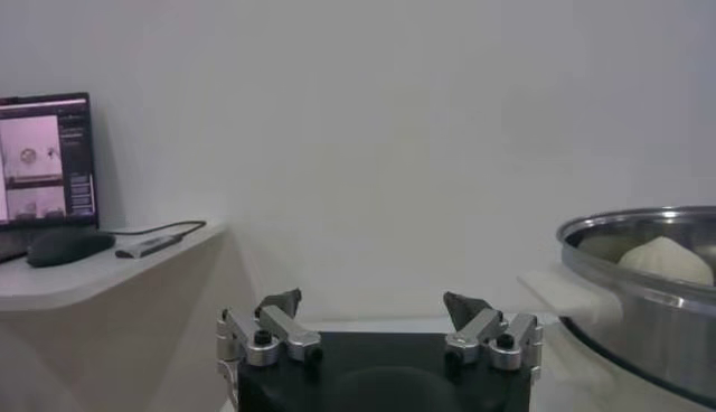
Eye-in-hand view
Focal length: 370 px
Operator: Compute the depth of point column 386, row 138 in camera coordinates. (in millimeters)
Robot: 643mm
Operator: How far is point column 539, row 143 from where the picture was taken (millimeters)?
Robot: 621mm
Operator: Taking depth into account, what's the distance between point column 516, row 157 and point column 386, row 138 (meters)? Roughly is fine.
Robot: 0.22m
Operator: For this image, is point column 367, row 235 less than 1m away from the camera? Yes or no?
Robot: yes
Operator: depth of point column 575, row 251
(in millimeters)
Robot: 307mm
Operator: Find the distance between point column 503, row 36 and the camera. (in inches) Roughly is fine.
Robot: 24in
